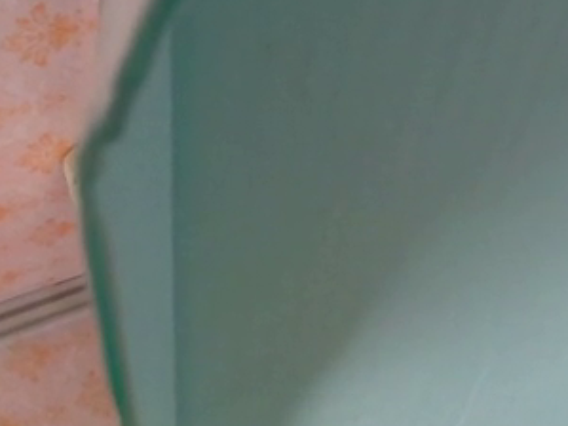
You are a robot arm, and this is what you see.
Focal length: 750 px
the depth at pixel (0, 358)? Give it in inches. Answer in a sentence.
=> The depth of pixel (0, 358) is 31.6 in.
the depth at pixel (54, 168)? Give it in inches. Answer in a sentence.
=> The depth of pixel (54, 168) is 24.8 in.
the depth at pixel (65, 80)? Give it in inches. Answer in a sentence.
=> The depth of pixel (65, 80) is 21.1 in.
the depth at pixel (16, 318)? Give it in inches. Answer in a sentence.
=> The depth of pixel (16, 318) is 31.9 in.
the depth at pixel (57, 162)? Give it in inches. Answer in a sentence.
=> The depth of pixel (57, 162) is 24.6 in.
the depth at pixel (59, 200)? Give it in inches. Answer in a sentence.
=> The depth of pixel (59, 200) is 26.7 in.
